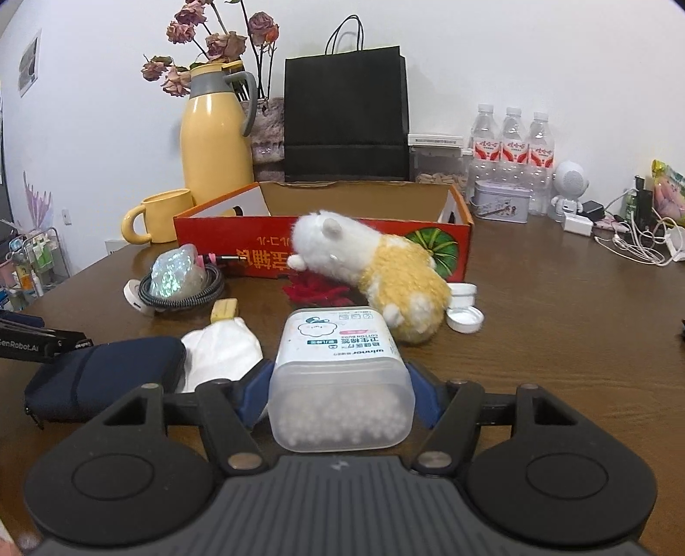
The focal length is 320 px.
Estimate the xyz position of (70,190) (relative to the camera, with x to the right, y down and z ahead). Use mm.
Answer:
(-1287, -429, 1086)

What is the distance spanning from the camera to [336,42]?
1.972 ft

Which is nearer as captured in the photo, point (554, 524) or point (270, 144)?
point (554, 524)

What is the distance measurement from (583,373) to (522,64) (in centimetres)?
65.3

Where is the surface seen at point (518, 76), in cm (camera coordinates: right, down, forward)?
(37.7, -43.4, 52.0)

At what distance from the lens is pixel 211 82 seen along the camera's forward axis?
1.576 feet

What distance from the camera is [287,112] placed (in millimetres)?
609

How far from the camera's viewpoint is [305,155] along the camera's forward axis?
63.7cm

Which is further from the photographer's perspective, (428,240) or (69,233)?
(69,233)

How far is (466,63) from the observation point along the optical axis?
54.5cm

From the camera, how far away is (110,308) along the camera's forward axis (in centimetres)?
29.9

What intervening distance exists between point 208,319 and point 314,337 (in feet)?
0.586

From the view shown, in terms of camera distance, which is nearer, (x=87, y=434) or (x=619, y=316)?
(x=87, y=434)

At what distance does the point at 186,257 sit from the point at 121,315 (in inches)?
4.14

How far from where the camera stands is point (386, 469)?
0.171 ft

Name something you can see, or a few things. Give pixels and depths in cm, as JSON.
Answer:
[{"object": "white-and-yellow plush toy", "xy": [373, 271], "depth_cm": 24.0}, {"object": "open red cardboard box", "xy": [212, 234], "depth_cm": 33.5}, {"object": "brown wooden counter", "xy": [560, 323], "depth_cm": 24.6}]

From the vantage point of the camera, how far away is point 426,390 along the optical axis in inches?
4.11

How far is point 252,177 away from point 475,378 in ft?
1.784
